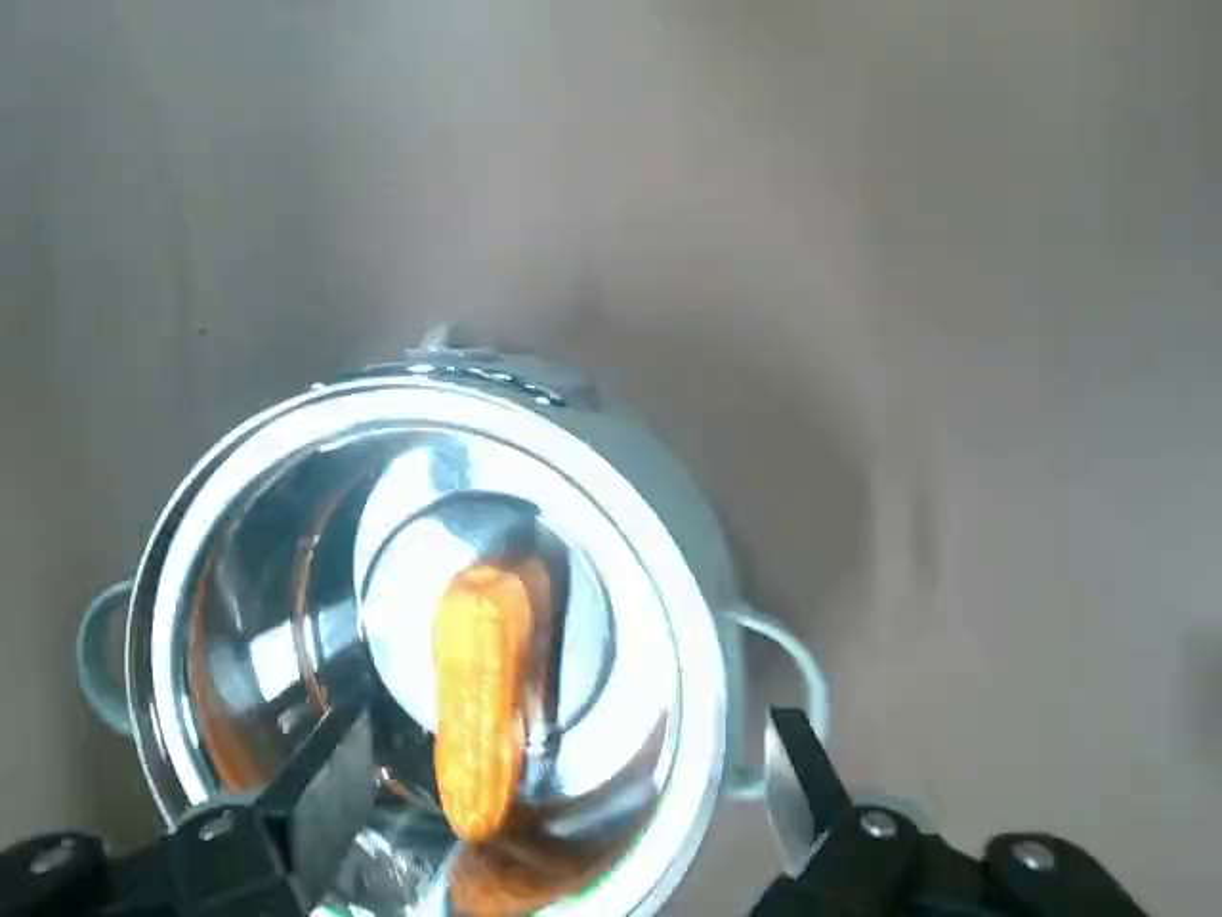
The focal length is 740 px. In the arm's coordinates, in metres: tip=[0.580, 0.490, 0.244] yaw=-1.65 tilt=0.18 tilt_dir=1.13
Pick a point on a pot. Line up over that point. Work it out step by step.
Pot: pixel (705, 633)
Where the gripper would land: (675, 541)
Error right in the image ≈ 0.023 m
Error up in the image ≈ -0.009 m
Image right, in the arm's axes = (cos(yaw), sin(yaw)) = (cos(-1.65), sin(-1.65)) = (-0.079, -0.997)
Image up, in the arm's axes = (-sin(yaw), cos(yaw)) = (0.997, -0.079)
Move = error right × image right + error up × image up = 0.023 × (-0.079, -0.997) + (-0.009) × (0.997, -0.079) = (-0.011, -0.022) m
Goal = tip + move = (0.580, 0.490) + (-0.011, -0.022) = (0.569, 0.468) m
Length of the move = √((-0.011)² + (-0.022)²) = 0.025 m
Lined up to begin with (within 0.02 m)? 0.025 ≥ 0.02, so no
